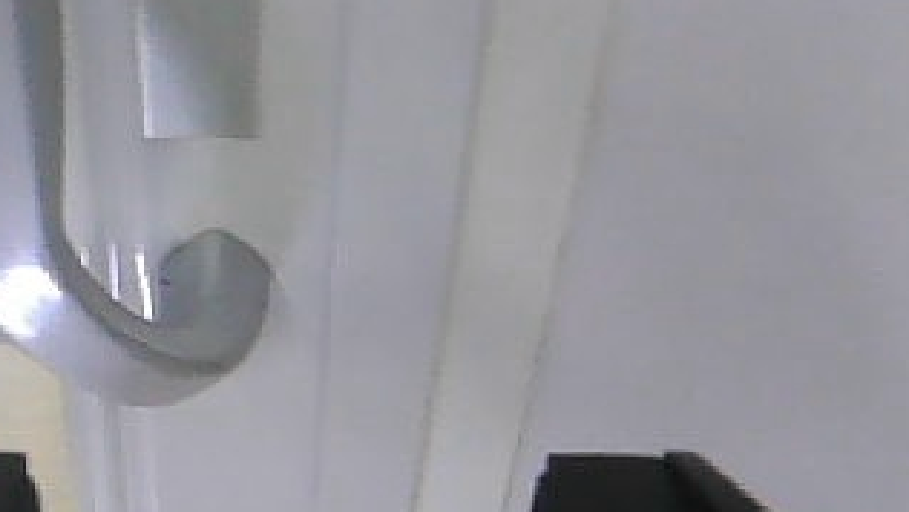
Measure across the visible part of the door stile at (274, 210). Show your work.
Actual size ≈ 7.4 cm
Endpoints: (169, 192), (455, 243)
Size in pixels = √((455 − 169)² + (243 − 192)²) = 291 px
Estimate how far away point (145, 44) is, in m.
0.308
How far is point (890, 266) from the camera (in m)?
0.383
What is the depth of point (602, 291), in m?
0.379
